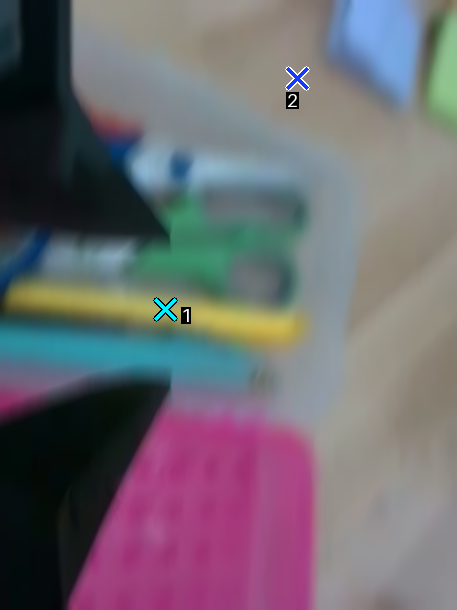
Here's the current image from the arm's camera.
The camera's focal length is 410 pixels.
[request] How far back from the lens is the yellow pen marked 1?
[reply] 17.9 cm
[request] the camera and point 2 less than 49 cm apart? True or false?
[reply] true
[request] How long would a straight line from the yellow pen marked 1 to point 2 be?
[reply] 16.3 cm
